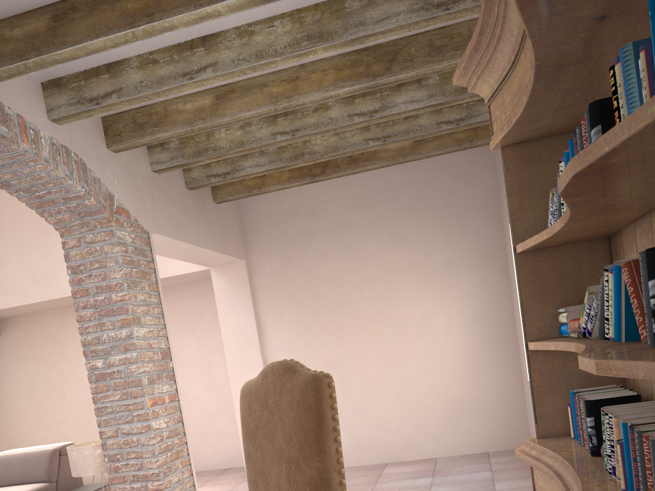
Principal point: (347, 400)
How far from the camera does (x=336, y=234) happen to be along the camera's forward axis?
5704 millimetres

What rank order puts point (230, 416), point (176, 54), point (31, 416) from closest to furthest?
point (176, 54) → point (230, 416) → point (31, 416)

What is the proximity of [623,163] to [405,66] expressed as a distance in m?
2.93

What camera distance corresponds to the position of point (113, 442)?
12.6ft

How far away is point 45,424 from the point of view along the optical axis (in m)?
7.40

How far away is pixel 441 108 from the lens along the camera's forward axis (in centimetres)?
426

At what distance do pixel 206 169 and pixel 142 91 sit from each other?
1653 millimetres

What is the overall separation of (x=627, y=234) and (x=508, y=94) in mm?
474

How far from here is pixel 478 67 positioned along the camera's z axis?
1567mm

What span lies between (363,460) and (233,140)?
3224 millimetres

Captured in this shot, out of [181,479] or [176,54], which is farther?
[181,479]

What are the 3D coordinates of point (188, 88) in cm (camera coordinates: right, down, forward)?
(-84, -164, 305)

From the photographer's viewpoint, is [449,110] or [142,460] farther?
[449,110]

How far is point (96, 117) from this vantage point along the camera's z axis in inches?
142

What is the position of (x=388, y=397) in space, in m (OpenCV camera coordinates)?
(0.41, -0.03, 5.80)

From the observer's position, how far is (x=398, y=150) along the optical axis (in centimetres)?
487

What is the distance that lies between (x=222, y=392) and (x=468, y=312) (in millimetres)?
3045

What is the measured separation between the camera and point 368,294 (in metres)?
5.71

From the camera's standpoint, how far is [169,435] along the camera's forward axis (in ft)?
13.0

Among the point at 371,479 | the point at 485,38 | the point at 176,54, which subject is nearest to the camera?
the point at 485,38

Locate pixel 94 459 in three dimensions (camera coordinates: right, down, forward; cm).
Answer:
(-173, 41, 398)

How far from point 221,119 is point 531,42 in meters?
2.88
